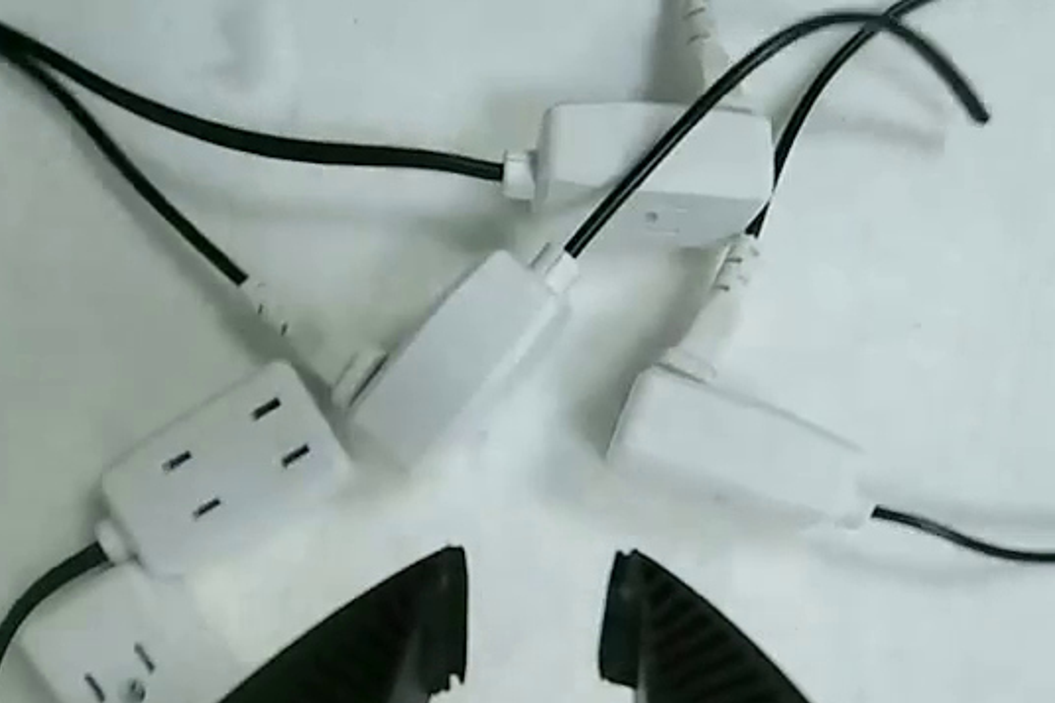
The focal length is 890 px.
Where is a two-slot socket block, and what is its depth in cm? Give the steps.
Pixel: (221, 479)
Endpoints: (122, 536), (323, 417)
Span in pixels = √((323 - 122)² + (536 - 417)²) = 234 px
Physical span ≈ 5.2 cm
Depth = focal length · physical span / span in pixels = 890 · 5.2 / 234 = 19.8 cm
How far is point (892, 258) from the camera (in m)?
0.215
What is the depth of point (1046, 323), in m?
0.217
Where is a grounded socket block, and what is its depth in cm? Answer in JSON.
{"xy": [115, 682], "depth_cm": 18.7}
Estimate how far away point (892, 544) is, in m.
0.214
